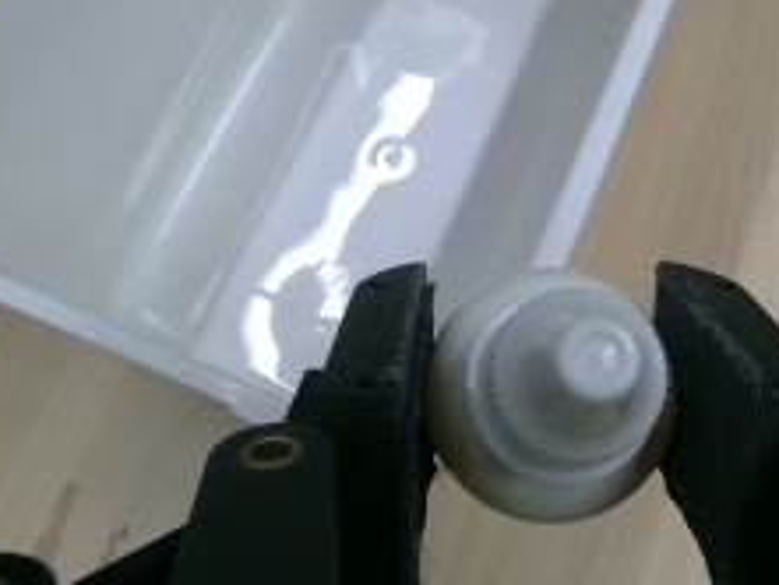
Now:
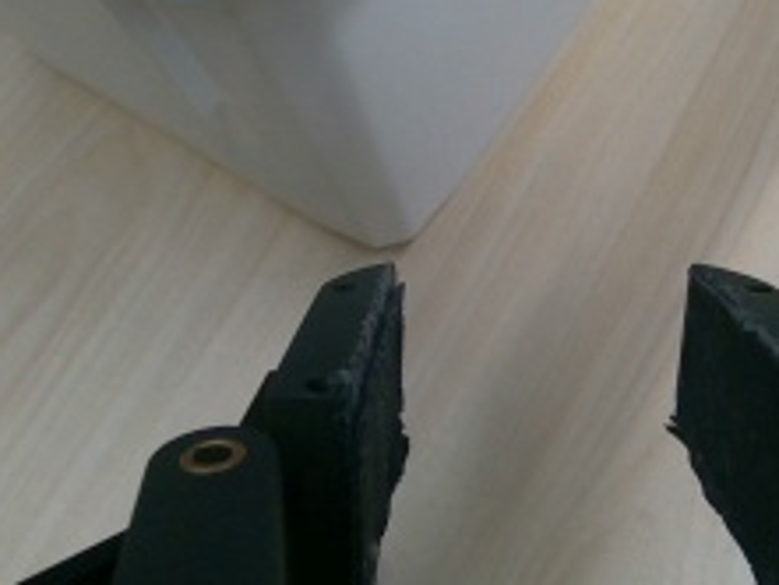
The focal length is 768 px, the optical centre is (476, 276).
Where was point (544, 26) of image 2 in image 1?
hidden
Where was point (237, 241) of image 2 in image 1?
hidden
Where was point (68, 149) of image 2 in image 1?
[170, 419]
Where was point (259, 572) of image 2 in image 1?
on the gripper
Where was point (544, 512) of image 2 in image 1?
out of view
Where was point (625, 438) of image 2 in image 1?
out of view
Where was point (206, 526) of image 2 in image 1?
on the gripper
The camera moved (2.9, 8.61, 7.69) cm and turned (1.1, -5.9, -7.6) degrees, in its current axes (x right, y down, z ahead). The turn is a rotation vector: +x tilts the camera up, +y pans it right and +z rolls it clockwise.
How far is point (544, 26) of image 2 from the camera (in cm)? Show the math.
Same point in image 1: hidden, so can't triangulate
Estimated depth ≈ 20.6 cm
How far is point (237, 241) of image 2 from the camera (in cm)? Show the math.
Same point in image 1: hidden, so can't triangulate
Estimated depth ≈ 21.6 cm
